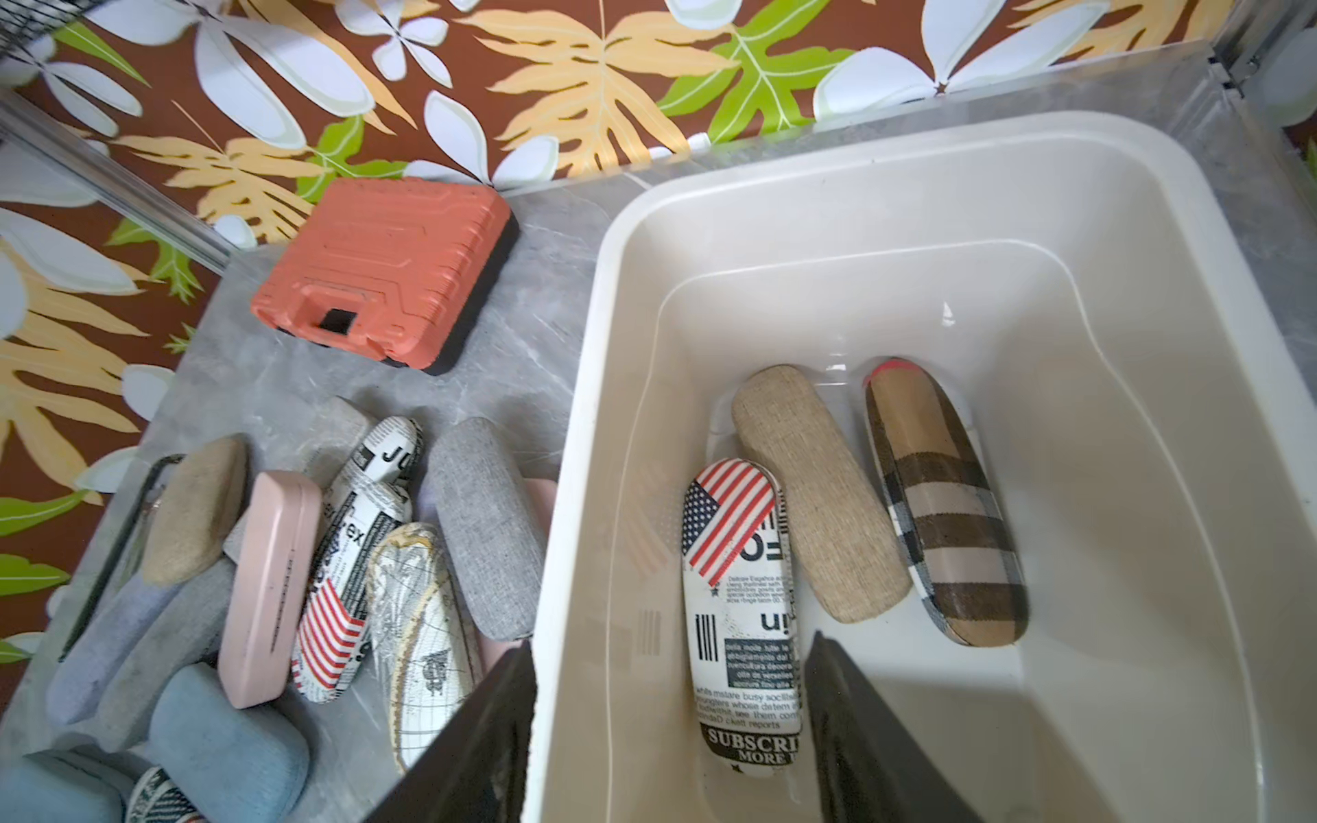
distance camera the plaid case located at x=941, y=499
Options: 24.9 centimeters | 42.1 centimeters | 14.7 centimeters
24.9 centimeters
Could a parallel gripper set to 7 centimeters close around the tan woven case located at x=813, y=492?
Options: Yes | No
Yes
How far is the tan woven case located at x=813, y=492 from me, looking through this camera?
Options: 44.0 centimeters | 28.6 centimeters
28.6 centimeters
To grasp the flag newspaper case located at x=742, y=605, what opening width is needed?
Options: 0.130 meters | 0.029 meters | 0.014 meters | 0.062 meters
0.062 meters
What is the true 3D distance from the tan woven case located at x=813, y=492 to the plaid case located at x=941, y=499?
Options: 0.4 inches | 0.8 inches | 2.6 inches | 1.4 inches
2.6 inches
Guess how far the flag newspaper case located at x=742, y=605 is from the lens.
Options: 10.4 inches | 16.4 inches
10.4 inches
